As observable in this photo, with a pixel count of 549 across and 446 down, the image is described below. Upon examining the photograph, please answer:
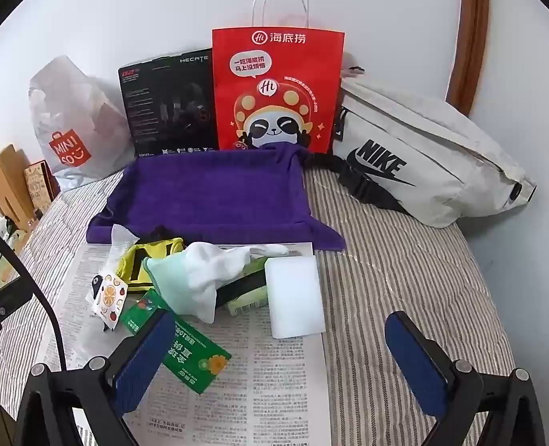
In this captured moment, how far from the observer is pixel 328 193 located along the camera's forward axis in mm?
430

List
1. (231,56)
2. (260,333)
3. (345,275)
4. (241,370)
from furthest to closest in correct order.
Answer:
(231,56)
(345,275)
(260,333)
(241,370)

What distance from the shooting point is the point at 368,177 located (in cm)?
39.8

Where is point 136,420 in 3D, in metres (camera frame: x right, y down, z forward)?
(-0.143, 0.195, 0.158)

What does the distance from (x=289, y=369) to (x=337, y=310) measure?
9.1 centimetres

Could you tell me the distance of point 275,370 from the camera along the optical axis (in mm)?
213

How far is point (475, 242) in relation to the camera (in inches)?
16.80

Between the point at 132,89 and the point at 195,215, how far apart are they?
0.321 metres

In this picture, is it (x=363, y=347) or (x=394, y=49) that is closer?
(x=363, y=347)

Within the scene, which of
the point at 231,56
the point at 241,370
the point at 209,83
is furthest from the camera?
the point at 209,83

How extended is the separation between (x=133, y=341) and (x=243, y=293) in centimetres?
18.8

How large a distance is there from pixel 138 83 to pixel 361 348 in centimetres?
58.5

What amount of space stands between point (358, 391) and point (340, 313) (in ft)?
0.308

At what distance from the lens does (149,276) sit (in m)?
0.271

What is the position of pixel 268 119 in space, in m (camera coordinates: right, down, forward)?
(-0.012, -0.198, 0.441)

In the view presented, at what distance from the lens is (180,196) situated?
40.6 cm

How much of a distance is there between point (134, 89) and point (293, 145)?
357 millimetres

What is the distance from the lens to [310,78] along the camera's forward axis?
0.386m

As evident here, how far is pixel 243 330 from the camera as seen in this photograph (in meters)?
0.246

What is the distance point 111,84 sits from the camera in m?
0.436

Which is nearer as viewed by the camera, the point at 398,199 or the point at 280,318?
the point at 280,318

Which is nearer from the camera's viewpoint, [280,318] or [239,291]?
[280,318]

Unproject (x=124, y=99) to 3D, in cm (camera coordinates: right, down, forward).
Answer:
(-32.0, -27.1, 40.8)
